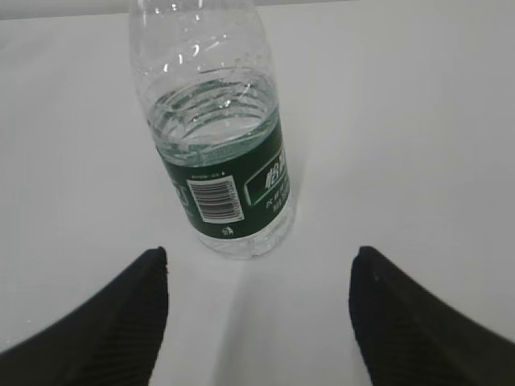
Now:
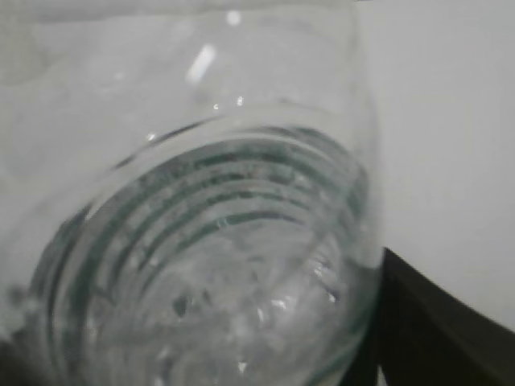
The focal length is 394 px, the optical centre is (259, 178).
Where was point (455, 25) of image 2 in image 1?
[312, 28]
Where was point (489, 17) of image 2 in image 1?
[333, 23]
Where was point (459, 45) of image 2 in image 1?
[313, 42]
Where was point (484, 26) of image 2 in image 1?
[330, 29]
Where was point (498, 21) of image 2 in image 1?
[338, 25]
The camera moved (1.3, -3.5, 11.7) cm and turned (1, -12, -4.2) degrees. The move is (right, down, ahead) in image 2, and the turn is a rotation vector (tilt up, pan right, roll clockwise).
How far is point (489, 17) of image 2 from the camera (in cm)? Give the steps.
Same point in image 1: (333, 23)
Lens distortion: small
Corrected for the turn = (333, 23) rotated by (-1, 12, 4.2) degrees = (434, 30)
Shift in x = 434 - 489 = -55 px
Pixels from centre = 434 - 259 = 175 px
Depth = (focal length × move right - pixels from centre × move ahead) / shift = (394 × 1.3 - 175 × 11.7) / (-55) = (512.2 - 2047.5) / (-55) = -1535.3 / (-55) = 27.9 cm
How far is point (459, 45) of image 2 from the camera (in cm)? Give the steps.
Same point in image 1: (313, 42)
Lens distortion: small
Corrected for the turn = (313, 42) rotated by (-1, 12, 4.2) degrees = (411, 50)
Shift in x = 411 - 459 = -48 px
Pixels from centre = 411 - 259 = 152 px
Depth = (focal length × move right - pixels from centre × move ahead) / shift = (394 × 1.3 - 152 × 11.7) / (-48) = (512.2 - 1778.4) / (-48) = -1266.2 / (-48) = 26.4 cm
